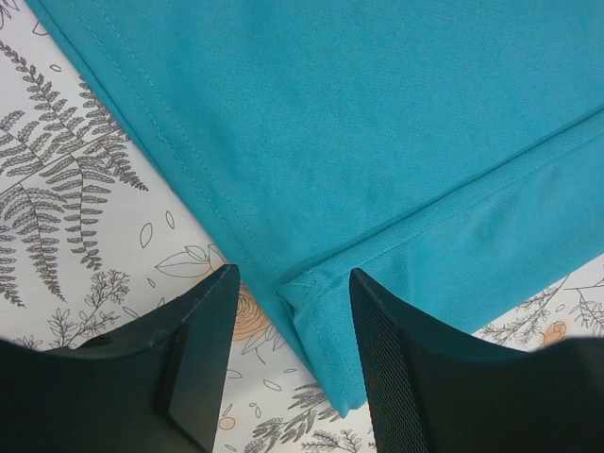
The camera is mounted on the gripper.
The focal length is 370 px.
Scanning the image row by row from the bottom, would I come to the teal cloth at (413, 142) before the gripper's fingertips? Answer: Nope
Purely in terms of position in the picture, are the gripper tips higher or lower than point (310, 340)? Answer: Higher
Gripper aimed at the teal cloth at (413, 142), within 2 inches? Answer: Nope
